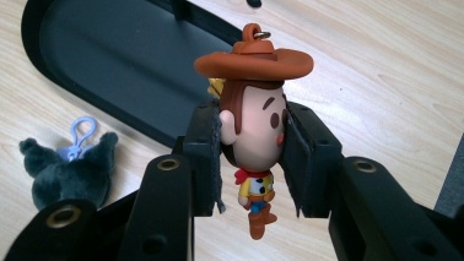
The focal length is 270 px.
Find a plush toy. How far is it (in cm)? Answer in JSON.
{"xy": [69, 170], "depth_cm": 26.0}
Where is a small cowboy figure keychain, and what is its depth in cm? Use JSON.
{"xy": [248, 72], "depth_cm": 8.4}
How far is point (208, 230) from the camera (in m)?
0.297
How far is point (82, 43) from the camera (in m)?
0.320
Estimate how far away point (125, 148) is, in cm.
30.8
